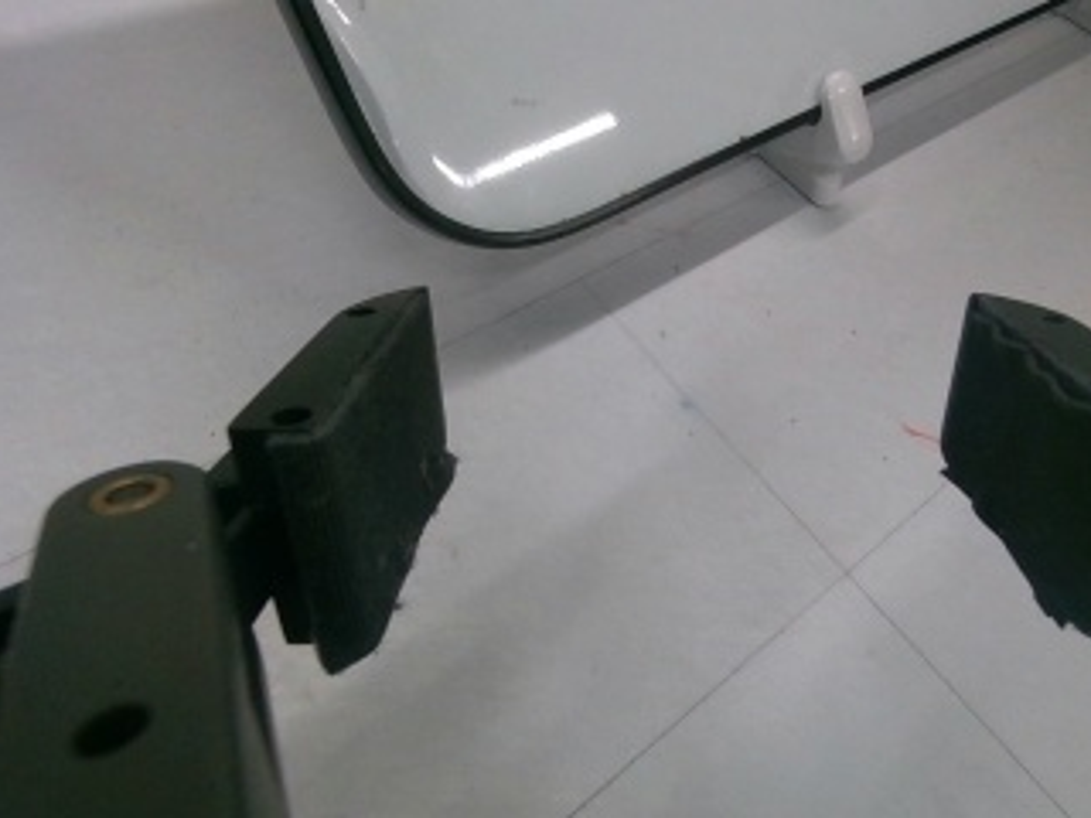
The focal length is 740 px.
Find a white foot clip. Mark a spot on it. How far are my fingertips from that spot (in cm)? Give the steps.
Where the fingertips would meet: at (684, 377), depth: about 10.8 cm
White foot clip: at (830, 144), depth: about 18.9 cm
Forward = object depth - fingertip depth = 18.9 - 10.8 = 8.1 cm
Right of the fingertips: about 4.1 cm
Down from the fingertips: about -6.3 cm
Straight-line distance = sqrt(forward^2 + right^2 + down^2) = sqrt(8.1^2 + 4.1^2 + (-6.3)^2) = 11.1 cm
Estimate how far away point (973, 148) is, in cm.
23.3
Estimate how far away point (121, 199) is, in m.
0.174
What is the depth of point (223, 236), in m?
0.173
